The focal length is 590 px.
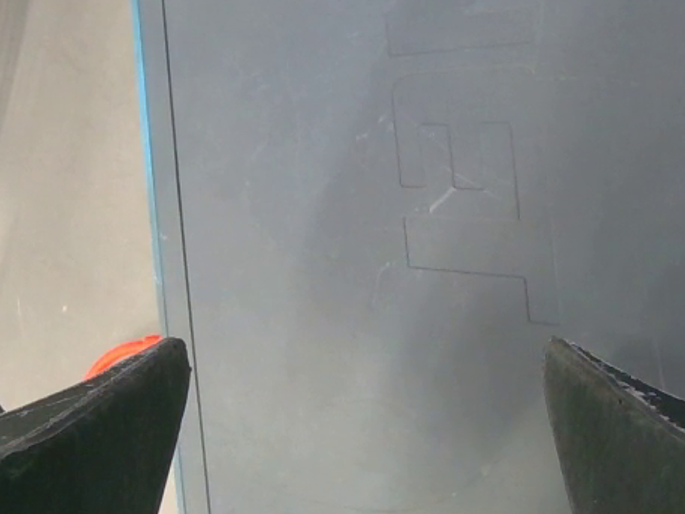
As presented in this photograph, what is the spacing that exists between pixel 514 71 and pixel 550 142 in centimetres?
2.4

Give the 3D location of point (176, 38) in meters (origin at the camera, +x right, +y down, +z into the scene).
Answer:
(-0.068, -0.090, 0.248)

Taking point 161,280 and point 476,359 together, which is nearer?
point 476,359

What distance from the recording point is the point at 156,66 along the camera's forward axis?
0.838 ft

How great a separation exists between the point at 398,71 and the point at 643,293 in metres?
0.102

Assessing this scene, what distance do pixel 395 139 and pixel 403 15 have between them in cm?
3.9

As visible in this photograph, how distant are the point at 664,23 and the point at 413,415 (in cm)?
13.5

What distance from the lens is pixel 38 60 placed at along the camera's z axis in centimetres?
37.6

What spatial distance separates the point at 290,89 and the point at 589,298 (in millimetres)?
127

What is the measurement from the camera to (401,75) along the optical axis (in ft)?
0.627

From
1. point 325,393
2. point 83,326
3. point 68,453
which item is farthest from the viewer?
point 83,326

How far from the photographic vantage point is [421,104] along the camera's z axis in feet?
0.616

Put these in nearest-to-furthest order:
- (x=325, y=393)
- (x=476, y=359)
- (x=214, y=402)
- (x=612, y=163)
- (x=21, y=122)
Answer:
(x=612, y=163)
(x=476, y=359)
(x=325, y=393)
(x=214, y=402)
(x=21, y=122)

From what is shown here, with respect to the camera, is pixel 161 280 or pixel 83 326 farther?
pixel 83 326

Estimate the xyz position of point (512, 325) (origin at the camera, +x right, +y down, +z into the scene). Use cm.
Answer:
(5.1, 2.0, 17.3)

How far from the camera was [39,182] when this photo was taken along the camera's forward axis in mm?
379

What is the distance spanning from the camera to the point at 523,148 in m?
0.170

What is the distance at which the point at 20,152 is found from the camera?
0.391 metres

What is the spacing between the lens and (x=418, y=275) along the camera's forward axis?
190 mm

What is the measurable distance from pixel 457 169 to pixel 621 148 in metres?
0.048

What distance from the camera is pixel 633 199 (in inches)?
6.04

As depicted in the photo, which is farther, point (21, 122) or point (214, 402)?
point (21, 122)

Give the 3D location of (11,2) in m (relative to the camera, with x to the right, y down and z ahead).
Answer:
(-0.211, -0.162, 0.390)
